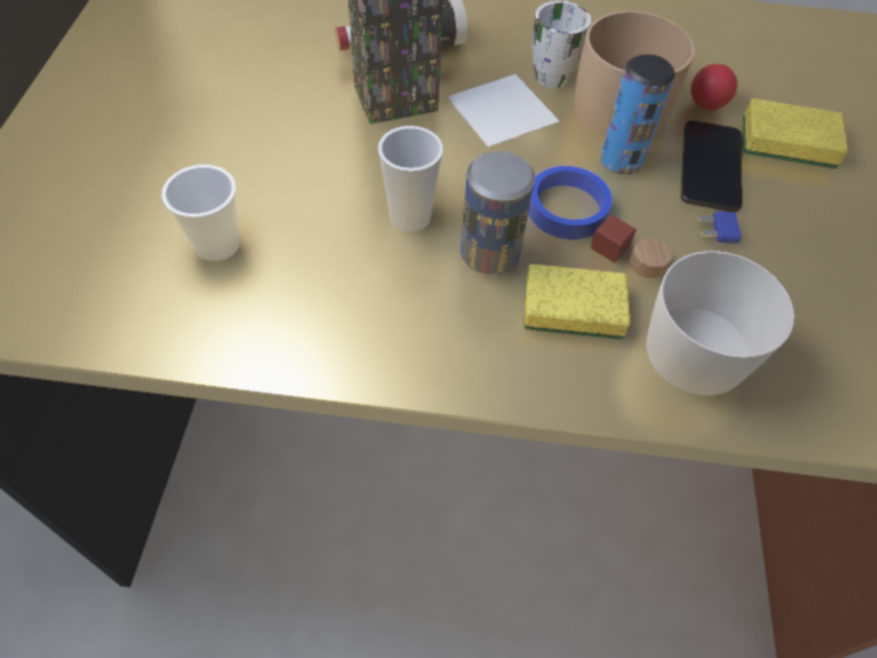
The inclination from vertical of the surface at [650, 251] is 90°.
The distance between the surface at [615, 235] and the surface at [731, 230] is 0.14 meters.
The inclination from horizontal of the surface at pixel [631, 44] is 89°.
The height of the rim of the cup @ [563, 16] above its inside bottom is 0.09 meters.
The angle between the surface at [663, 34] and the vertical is 0°.
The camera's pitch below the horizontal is 56°.
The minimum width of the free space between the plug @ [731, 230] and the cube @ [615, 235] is 0.08 meters.
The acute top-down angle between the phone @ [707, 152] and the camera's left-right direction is 77°.
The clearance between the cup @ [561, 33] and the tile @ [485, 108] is 0.02 meters.
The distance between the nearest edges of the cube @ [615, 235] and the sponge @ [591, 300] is 0.03 meters.
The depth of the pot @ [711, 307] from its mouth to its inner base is 0.08 meters.
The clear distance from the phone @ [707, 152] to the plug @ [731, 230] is 0.01 meters.
